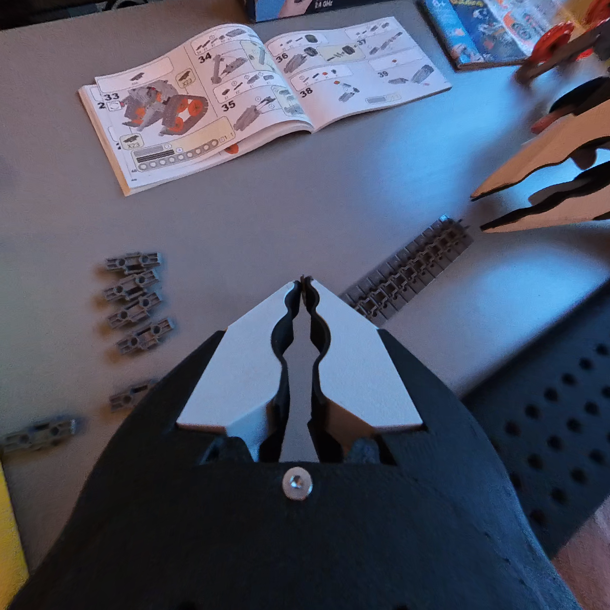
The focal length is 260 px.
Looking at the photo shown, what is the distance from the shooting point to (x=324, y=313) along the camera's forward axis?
0.104 meters

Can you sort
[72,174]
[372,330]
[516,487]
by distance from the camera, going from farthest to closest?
[72,174]
[516,487]
[372,330]

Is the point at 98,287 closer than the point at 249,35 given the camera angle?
Yes

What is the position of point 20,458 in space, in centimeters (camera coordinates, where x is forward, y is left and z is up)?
(16.0, 17.8, -9.6)

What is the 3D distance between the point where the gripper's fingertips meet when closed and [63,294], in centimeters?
18.2

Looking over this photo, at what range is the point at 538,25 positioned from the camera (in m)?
0.344

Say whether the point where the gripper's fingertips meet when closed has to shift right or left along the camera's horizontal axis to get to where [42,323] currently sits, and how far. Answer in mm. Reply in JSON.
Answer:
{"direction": "left", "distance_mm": 187}

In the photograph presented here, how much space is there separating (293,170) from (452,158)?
0.558 ft

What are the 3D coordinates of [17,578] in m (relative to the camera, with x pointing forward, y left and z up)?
(0.137, 0.153, -0.146)

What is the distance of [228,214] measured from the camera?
22.2 centimetres

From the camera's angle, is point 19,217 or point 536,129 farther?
point 536,129

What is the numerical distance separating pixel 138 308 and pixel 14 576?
0.504 ft

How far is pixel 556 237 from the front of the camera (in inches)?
10.03

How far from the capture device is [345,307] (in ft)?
0.356

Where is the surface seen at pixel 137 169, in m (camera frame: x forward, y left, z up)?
(0.221, 0.144, 0.117)

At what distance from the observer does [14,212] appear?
0.661 feet

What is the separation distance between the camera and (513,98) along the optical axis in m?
0.305

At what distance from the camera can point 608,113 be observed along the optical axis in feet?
0.512

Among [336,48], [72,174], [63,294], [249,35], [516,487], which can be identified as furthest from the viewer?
[336,48]

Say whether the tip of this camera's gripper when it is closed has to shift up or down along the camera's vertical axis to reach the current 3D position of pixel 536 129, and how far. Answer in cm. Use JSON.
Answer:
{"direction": "up", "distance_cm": 18.4}

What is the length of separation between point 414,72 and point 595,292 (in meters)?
0.301

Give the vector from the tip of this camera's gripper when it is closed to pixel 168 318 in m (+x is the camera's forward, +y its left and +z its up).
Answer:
(0.033, 0.099, -0.024)

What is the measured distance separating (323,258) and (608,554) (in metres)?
0.311

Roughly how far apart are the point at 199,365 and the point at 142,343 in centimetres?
12.7

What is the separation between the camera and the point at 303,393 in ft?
0.622

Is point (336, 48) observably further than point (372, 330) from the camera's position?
Yes

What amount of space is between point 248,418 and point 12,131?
0.334 m
